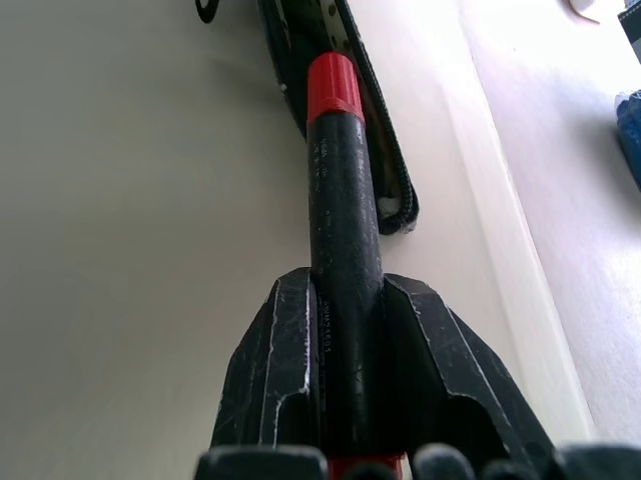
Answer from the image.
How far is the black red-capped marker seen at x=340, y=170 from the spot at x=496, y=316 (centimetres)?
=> Approximately 19.6 cm.
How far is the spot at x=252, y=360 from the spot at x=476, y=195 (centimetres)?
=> Approximately 25.9 cm.
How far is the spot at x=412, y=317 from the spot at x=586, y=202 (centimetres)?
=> Approximately 36.4 cm.
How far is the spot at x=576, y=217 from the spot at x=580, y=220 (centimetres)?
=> Approximately 0.5 cm.
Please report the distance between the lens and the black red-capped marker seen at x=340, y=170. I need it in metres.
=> Approximately 0.099 m.
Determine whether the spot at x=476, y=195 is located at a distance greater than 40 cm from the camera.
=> No.
